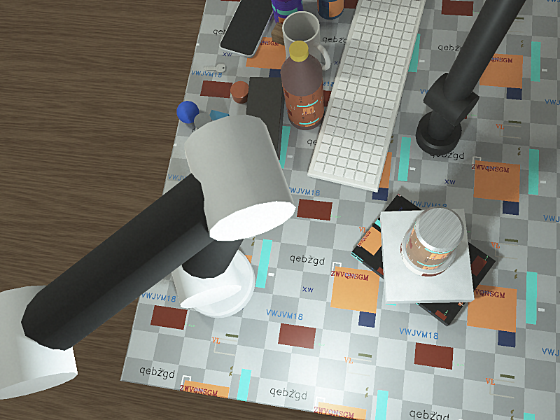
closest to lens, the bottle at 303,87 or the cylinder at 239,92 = the bottle
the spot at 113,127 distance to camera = 1.951 meters
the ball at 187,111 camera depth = 1.060 meters
